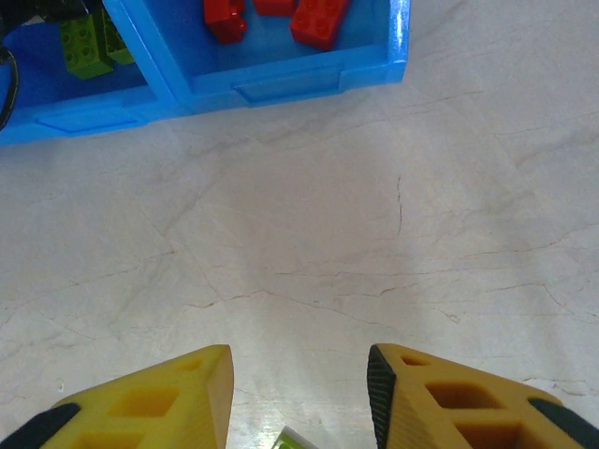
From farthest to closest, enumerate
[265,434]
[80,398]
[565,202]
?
[265,434], [565,202], [80,398]

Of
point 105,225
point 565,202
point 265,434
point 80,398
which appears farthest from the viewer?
point 105,225

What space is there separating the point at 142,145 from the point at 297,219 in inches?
5.84

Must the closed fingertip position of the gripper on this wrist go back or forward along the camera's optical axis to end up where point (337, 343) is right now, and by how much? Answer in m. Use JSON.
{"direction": "forward", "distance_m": 0.187}

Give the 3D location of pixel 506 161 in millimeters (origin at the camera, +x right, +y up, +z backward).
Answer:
(153, 46, -263)

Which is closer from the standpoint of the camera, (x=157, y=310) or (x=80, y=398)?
(x=80, y=398)

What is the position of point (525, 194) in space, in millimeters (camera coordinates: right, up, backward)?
(164, 23, -260)

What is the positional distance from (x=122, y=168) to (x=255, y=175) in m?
0.120

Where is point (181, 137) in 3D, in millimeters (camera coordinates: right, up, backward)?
(-95, 74, -307)

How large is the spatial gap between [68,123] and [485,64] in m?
0.314

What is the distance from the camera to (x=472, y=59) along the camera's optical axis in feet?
0.882

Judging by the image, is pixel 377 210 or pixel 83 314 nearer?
pixel 377 210

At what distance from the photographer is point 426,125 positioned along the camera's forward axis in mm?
273

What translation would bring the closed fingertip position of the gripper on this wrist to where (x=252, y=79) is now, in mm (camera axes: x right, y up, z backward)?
(-29, 130, -146)

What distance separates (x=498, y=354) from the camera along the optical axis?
0.260 metres

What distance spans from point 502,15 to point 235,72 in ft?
0.654

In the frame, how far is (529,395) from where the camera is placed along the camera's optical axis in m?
0.064

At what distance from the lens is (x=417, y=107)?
0.901 feet

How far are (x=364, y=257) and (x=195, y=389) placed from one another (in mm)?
222

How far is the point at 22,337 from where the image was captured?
328mm

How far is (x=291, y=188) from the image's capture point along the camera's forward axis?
0.290 m

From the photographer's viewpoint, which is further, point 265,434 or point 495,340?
point 265,434

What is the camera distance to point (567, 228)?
25.5 centimetres

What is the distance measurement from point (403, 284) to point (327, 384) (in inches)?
3.80

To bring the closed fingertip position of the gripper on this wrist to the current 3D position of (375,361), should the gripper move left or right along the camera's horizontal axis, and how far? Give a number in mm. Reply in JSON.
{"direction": "right", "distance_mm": 17}

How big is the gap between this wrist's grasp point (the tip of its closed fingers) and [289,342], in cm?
20.2

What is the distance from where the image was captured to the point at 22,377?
32.7 cm
